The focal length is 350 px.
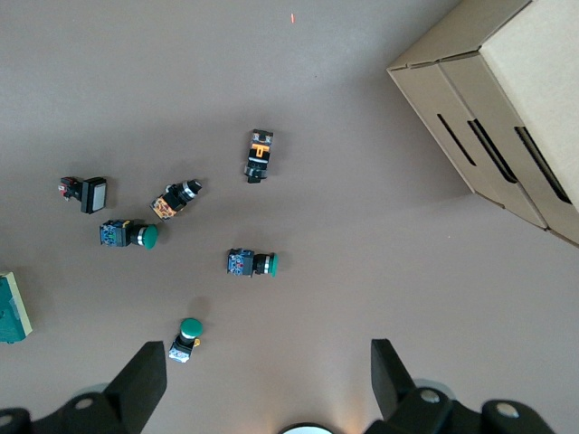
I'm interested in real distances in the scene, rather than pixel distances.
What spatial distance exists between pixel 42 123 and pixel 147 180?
0.165 meters

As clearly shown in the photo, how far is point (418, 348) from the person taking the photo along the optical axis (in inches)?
25.87

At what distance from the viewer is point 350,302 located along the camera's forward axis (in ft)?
2.033

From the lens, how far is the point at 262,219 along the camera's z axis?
1.842 ft

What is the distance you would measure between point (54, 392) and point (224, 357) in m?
0.341

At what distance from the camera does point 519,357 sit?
67.1 centimetres

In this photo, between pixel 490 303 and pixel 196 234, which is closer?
pixel 196 234

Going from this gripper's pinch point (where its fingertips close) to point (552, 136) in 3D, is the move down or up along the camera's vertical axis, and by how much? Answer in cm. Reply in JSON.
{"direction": "up", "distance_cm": 12.5}

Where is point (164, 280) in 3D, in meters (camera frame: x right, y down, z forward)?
(-0.217, 0.106, 0.594)

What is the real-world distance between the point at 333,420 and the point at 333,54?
68.4 centimetres

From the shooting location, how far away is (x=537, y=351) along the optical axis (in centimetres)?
66.7

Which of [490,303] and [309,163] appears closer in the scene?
[309,163]

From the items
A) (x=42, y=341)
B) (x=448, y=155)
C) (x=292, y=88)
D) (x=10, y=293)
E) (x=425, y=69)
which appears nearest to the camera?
(x=425, y=69)

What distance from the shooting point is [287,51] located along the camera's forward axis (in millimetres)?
480

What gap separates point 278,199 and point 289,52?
21.1 centimetres

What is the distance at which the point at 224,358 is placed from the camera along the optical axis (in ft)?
2.141

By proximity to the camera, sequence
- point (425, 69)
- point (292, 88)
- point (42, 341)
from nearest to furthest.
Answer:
point (425, 69), point (292, 88), point (42, 341)

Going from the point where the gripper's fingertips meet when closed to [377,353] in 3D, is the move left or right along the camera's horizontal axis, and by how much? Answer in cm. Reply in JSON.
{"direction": "right", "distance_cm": 4.5}

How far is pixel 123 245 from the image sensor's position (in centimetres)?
53.9

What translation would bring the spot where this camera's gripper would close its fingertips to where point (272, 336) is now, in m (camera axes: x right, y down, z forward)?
(-0.024, 0.157, 0.475)

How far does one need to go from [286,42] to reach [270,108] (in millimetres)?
90

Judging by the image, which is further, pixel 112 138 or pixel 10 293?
pixel 10 293

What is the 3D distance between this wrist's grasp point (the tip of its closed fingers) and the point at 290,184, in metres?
0.396

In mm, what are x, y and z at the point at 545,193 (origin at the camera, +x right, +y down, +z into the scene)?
(244, -24, 334)

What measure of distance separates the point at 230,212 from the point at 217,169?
0.230 ft

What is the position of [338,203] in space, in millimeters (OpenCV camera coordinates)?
(75, -23, 557)

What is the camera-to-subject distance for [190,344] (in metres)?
0.616
